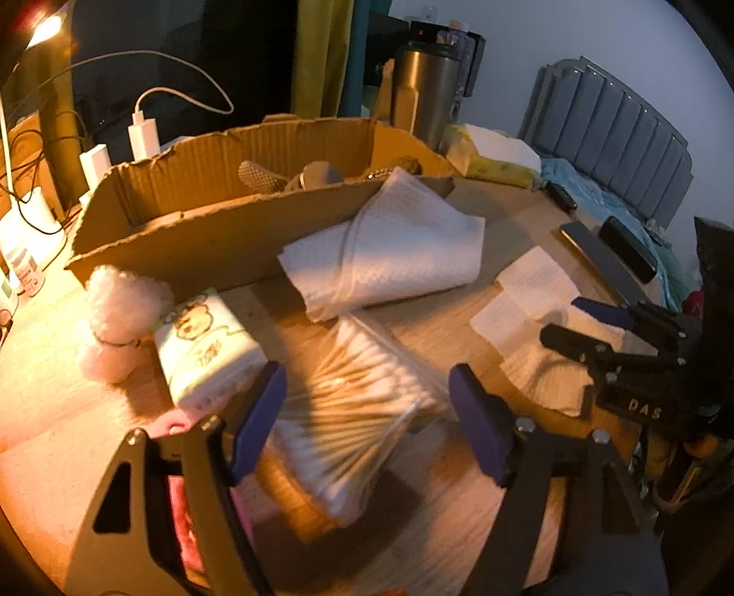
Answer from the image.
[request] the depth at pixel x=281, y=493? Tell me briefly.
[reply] Pixel x=281, y=493 appears at a camera distance of 0.101 m.
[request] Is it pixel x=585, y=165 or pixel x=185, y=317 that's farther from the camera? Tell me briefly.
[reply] In this photo, of pixel x=585, y=165 and pixel x=185, y=317, the more distant one is pixel x=585, y=165.
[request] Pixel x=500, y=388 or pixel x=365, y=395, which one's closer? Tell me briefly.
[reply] Between pixel x=365, y=395 and pixel x=500, y=388, the one closer to the camera is pixel x=365, y=395.
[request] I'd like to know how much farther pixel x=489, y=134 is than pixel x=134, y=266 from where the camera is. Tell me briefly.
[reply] Compared with pixel x=134, y=266, pixel x=489, y=134 is farther from the lens by 0.191 m.
